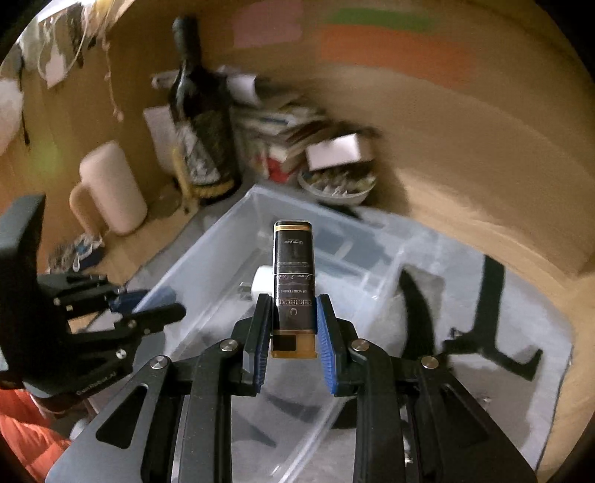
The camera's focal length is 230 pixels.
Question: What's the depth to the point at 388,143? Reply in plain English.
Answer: The distance from the camera to the point at 388,143 is 28.7 cm.

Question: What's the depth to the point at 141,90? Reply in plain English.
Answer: The distance from the camera to the point at 141,90 is 26.4 cm.

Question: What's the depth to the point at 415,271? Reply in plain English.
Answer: The distance from the camera to the point at 415,271 is 24.4 cm.

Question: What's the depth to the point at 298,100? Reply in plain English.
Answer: The distance from the camera to the point at 298,100 is 30.9 cm.

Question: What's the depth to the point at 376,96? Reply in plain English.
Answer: The distance from the camera to the point at 376,96 is 24.9 cm.

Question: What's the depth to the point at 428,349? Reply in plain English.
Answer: The distance from the camera to the point at 428,349 is 18.3 cm.

